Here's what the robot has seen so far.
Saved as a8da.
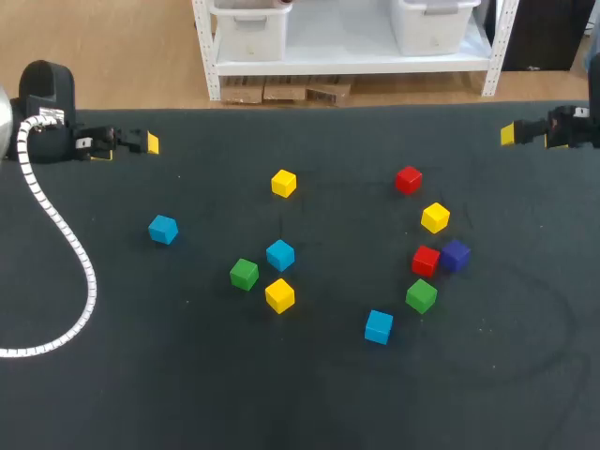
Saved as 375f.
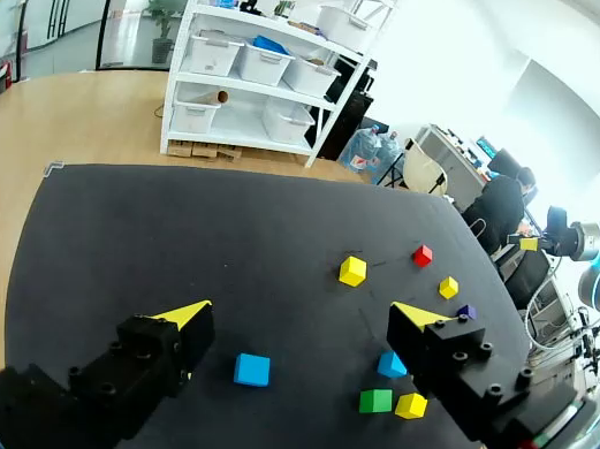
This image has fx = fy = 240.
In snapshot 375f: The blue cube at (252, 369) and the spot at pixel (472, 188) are 3.56 metres apart.
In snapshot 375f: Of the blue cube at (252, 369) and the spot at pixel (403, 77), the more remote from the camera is the spot at pixel (403, 77).
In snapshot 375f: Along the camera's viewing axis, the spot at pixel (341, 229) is 0.44 metres out.
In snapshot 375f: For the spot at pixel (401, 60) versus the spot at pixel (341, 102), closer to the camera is the spot at pixel (341, 102).
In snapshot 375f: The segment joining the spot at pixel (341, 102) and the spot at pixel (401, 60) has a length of 1.39 metres.
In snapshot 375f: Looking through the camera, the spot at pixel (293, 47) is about 1.47 metres away.
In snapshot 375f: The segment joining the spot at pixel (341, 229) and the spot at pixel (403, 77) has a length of 2.71 metres.
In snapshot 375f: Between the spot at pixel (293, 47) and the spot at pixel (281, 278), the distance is 1.80 metres.
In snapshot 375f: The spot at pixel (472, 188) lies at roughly 2.72 metres from the camera.
